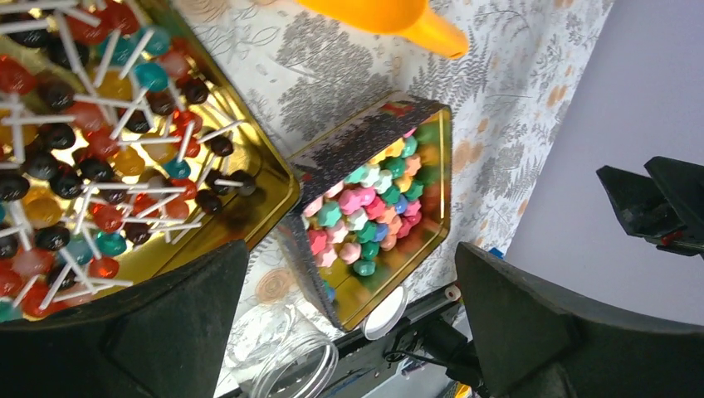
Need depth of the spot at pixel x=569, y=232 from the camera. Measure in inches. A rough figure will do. About 29 in.
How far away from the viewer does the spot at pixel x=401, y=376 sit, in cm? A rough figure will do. About 65 cm.
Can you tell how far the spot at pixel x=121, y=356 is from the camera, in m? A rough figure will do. About 0.07 m.
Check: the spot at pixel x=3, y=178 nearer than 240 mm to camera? Yes.
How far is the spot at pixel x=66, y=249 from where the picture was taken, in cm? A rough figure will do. About 18 cm.
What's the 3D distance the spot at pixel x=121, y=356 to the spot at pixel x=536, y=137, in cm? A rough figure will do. About 70 cm.
